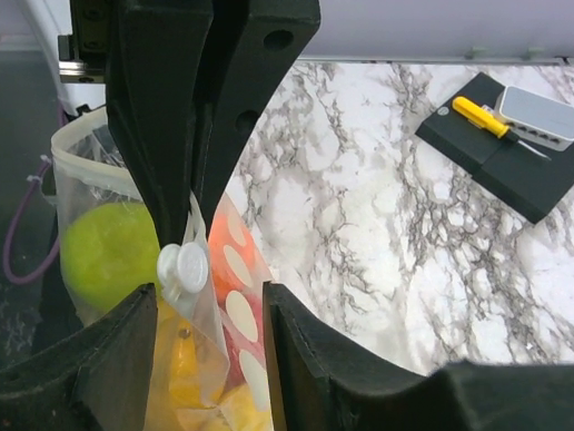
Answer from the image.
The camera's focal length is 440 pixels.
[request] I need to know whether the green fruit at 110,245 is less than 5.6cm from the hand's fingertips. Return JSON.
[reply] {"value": false}
